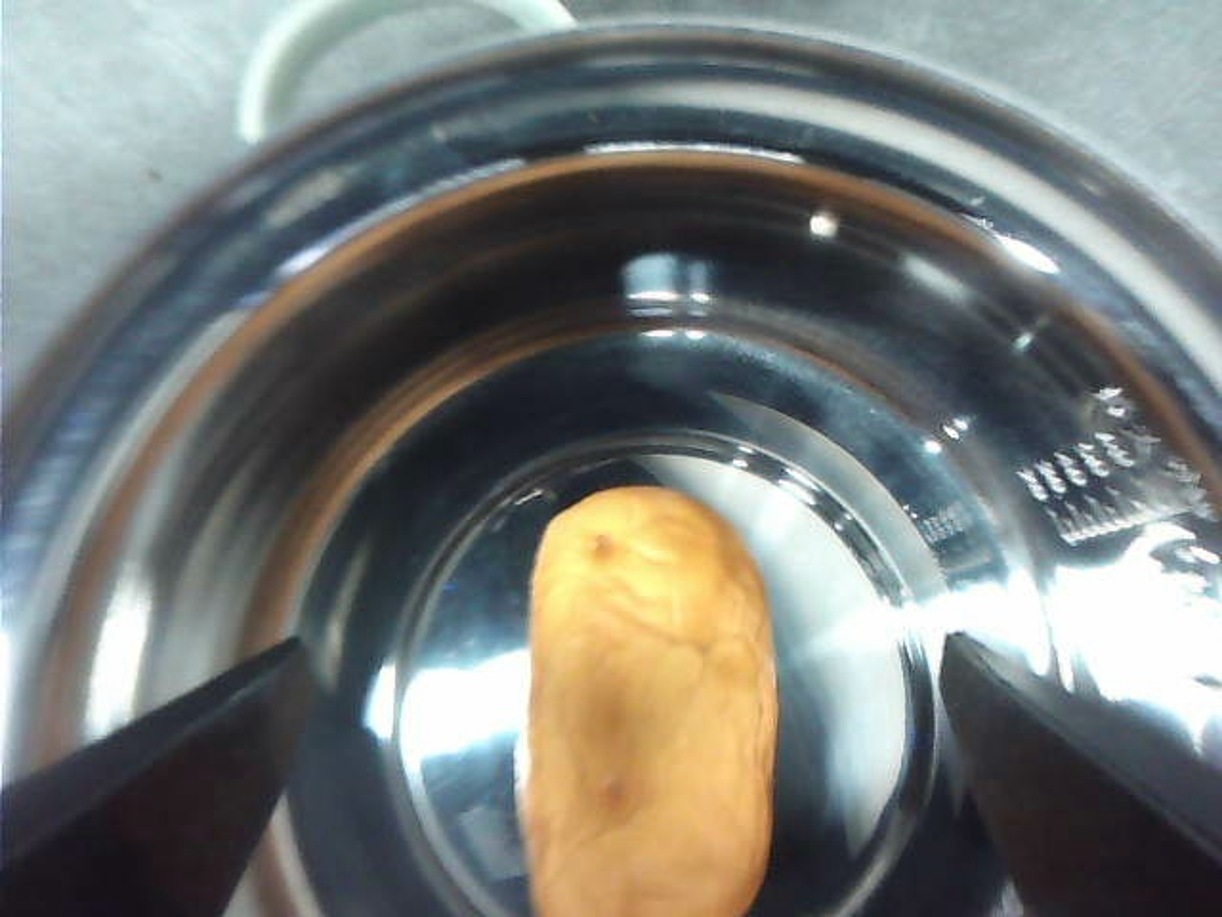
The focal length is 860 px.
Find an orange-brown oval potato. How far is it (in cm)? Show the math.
Pixel: (646, 801)
Edges: (531, 699), (775, 709)
Size in pixels = sqrt((775 - 531)**2 + (709 - 699)**2) = 244 px
Actual size ~ 4.4 cm
Depth = focal length * actual size / size in pixels = 860 * 4.4 / 244 = 15.5 cm
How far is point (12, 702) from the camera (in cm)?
13.6
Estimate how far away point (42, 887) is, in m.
0.067
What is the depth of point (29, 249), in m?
0.280
